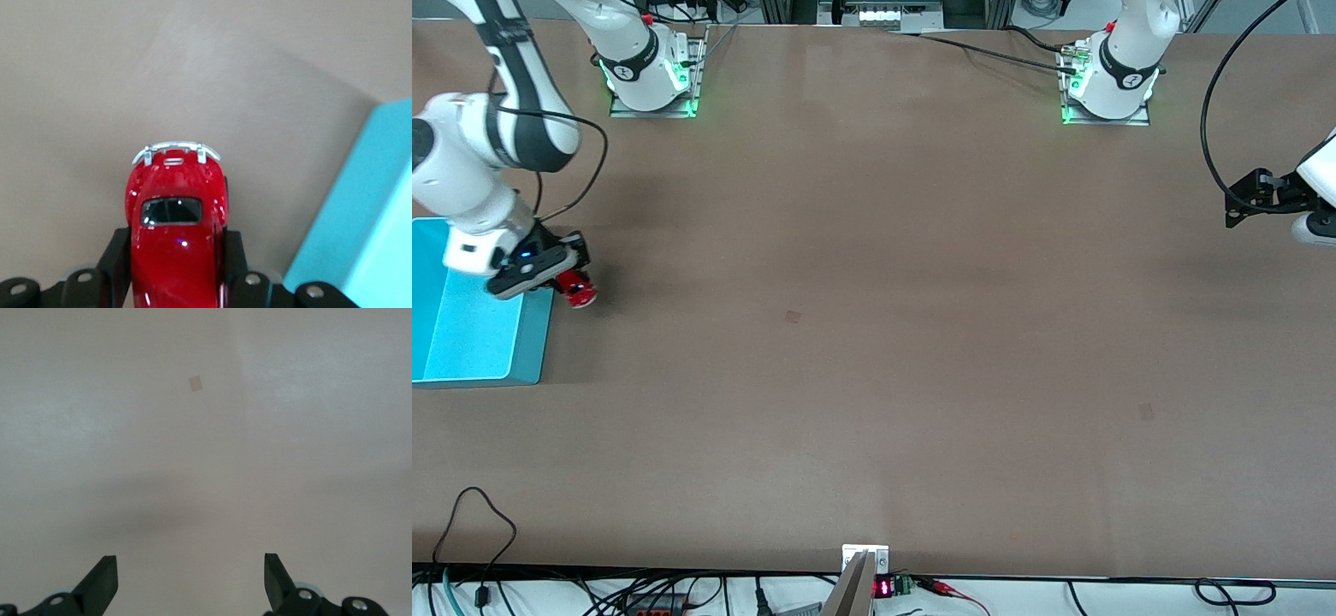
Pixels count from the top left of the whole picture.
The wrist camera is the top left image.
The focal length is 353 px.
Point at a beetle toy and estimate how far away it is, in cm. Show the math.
Position in the image: (177, 245)
Endpoints: (130, 241), (222, 241)
Size in the image = 222 - 130 = 92 px
Actual size ~ 3.6 cm
Depth = focal length * actual size / size in the image = 353 * 3.6 / 92 = 13.8 cm
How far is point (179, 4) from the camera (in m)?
0.300
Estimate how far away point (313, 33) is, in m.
0.304
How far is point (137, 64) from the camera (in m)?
0.301
